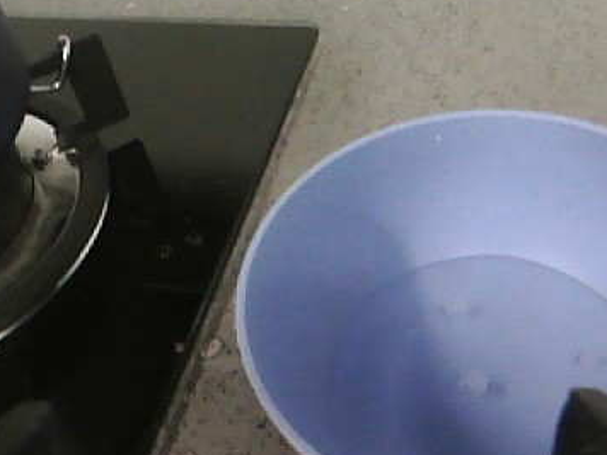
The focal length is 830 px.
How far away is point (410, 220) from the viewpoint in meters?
0.31

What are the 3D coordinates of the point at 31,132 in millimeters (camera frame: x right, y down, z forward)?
(-134, -47, 414)

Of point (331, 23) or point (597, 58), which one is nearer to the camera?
point (597, 58)

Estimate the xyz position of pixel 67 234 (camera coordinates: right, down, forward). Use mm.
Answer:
(-103, 3, 365)

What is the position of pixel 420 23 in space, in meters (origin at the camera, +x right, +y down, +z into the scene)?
(0.063, -0.110, 0.450)

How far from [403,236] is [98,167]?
156 millimetres

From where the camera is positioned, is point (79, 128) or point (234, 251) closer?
point (234, 251)

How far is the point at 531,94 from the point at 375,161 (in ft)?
0.45

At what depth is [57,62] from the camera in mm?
369

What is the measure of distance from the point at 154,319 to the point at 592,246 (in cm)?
17.1

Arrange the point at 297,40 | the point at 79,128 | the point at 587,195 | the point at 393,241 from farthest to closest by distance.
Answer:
the point at 297,40
the point at 79,128
the point at 393,241
the point at 587,195

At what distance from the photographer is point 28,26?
502mm

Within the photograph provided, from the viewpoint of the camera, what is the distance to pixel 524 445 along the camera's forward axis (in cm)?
26.8

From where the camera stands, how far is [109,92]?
1.293ft

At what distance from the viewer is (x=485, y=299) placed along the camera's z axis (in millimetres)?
306

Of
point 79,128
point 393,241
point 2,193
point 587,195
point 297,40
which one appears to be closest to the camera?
point 587,195

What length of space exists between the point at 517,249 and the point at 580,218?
28 millimetres

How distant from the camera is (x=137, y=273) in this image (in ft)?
1.17

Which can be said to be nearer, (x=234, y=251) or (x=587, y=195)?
(x=587, y=195)

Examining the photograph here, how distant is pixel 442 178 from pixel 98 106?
0.581ft

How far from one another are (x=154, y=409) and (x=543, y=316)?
5.74 inches

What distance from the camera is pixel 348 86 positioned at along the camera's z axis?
42.5 cm

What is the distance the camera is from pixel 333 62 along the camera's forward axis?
0.44 m
